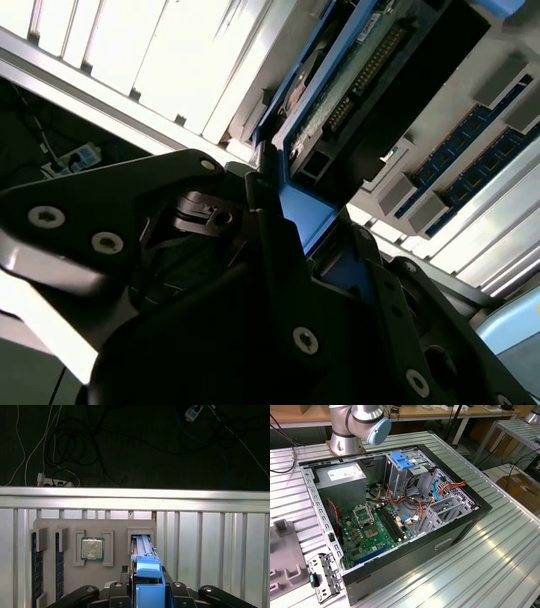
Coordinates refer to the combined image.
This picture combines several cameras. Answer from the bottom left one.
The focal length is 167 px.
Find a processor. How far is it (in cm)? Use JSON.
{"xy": [93, 549], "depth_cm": 26.6}
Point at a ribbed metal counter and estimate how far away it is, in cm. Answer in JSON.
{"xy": [211, 553], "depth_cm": 28.9}
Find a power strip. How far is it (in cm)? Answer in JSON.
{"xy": [55, 482], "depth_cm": 109.9}
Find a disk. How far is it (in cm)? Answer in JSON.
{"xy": [147, 568], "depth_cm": 13.0}
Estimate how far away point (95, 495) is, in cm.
28.5
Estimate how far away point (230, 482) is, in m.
1.134
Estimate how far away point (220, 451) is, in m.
1.122
